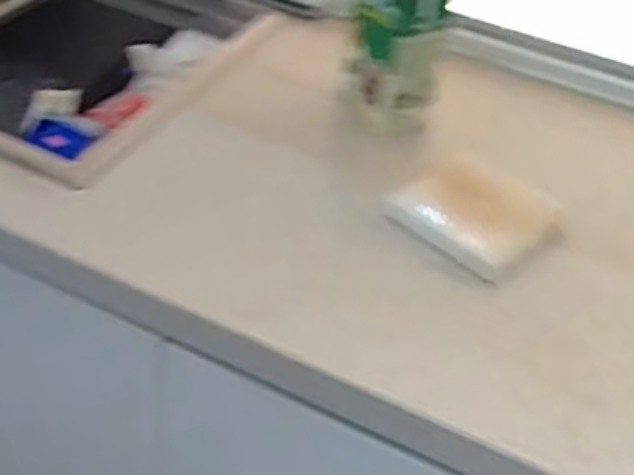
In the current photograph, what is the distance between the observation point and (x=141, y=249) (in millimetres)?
773

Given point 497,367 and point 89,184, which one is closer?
point 497,367

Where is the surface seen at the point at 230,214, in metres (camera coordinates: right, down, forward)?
(-0.078, -0.020, 0.816)

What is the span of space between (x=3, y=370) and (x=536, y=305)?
20.94 inches

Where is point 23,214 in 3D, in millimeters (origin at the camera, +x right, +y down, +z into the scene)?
(-259, -20, 791)

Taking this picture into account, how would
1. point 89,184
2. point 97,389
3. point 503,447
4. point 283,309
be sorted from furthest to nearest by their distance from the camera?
point 97,389, point 89,184, point 283,309, point 503,447

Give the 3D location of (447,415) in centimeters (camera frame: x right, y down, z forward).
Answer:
(9.4, 12.9, 67.6)

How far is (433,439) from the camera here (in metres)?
0.683

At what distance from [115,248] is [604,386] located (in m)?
0.407

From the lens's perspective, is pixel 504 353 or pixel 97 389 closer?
pixel 504 353

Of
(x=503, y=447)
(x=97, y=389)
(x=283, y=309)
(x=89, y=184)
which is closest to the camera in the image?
(x=503, y=447)

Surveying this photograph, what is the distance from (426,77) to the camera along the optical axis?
90.2 cm

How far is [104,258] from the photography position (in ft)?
2.517

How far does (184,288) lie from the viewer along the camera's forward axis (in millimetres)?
744

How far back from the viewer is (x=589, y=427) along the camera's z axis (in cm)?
67.7

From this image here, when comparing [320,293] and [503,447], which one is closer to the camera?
[503,447]

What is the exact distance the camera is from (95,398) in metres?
0.930

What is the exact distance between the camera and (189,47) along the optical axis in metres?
1.099

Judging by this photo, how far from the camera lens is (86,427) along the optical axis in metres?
0.962

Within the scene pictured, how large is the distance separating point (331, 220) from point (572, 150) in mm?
275

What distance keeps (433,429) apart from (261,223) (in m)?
0.245

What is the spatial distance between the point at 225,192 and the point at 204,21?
0.452m

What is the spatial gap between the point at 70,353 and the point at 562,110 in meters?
0.560
